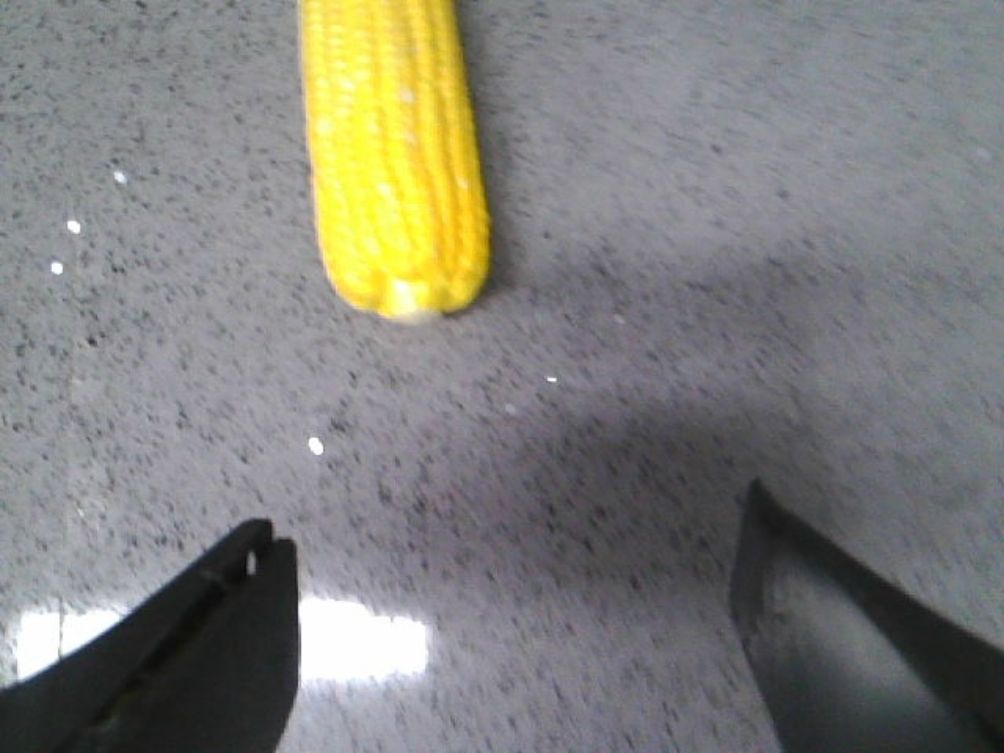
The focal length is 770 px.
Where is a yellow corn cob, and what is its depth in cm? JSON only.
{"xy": [399, 195], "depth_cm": 21.4}
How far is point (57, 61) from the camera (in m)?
0.27
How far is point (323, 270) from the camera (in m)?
0.26
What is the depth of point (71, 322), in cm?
25.3
